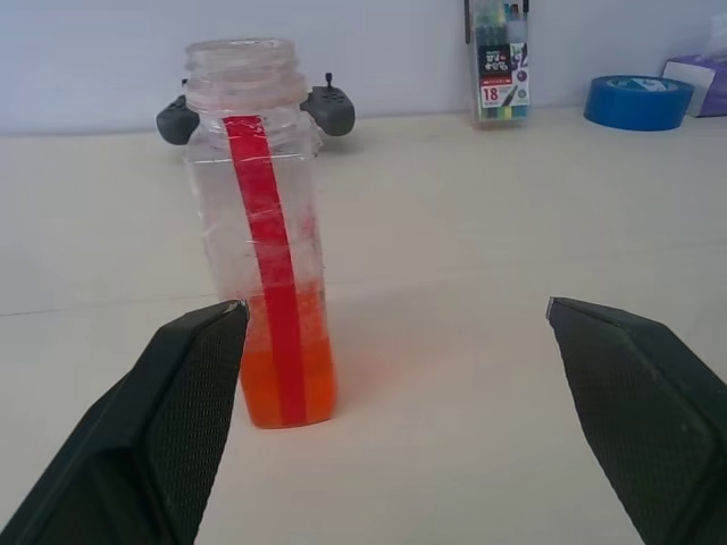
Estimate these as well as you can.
Query: Report the depth value at the orange drink at (290,379). Answer in inches. Tell me briefly.
Result: Looks like 7.6 inches.
Query: Which is nearer to us in this shot, the spot at (297,302) or the spot at (461,84)? Answer in a sentence.
Result: The spot at (297,302) is closer.
Query: Is the spot at (287,157) more remote from the camera than the spot at (172,325)? Yes or no?
Result: yes
Query: I'd like to know which is nearer the camera: the spot at (359,416) or the spot at (461,124). Answer in a sentence.
Result: It looks like the spot at (359,416) is nearer.
Query: Compute the depth of the spot at (675,410) in camera coordinates. Answer in inches. Answer in a sentence.
Result: It's roughly 2.5 inches from the lens.
Query: Between the spot at (461,124) and the orange drink at (290,379), how far is it, in inches? Tell me briefly.
Result: roughly 19.8 inches
